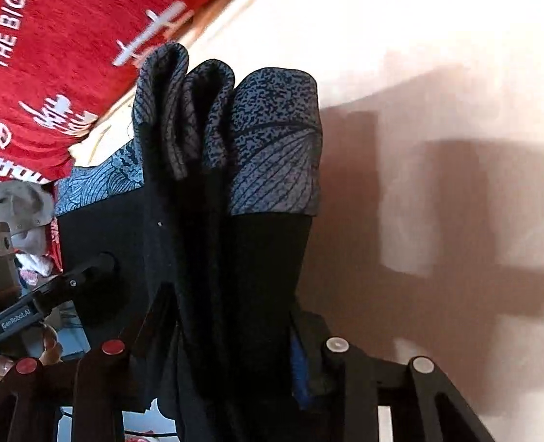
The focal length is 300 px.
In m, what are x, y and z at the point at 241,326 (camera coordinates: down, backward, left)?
(0.033, -0.088, 0.009)

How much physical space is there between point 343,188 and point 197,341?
13.4 centimetres

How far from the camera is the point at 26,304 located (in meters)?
0.16

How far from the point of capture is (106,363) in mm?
63

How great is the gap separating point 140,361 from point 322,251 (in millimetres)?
150

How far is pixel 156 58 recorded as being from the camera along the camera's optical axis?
0.292 ft

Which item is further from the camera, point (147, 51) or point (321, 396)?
point (147, 51)

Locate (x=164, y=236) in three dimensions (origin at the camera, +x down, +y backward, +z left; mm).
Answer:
(5, -90, 34)

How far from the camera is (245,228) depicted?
9.0 centimetres

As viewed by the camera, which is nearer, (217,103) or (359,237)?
(217,103)

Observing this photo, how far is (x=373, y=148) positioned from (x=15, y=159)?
118.4 centimetres

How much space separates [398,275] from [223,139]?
129 mm

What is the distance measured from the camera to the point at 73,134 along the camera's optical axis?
0.53m

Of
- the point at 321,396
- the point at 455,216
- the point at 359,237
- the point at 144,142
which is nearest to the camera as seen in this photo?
the point at 321,396

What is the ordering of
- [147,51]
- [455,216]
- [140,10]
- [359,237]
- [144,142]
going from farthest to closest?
[147,51] → [140,10] → [359,237] → [455,216] → [144,142]

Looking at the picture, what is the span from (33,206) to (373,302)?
61.03 inches

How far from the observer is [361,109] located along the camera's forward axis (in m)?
0.17

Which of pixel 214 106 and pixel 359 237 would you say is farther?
pixel 359 237

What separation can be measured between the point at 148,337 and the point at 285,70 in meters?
0.10

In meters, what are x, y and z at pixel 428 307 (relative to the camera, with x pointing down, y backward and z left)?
(0.050, -0.151, -0.092)

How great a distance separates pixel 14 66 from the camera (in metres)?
0.30

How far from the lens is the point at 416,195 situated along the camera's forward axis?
0.506 ft

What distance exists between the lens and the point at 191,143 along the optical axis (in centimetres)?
9.2
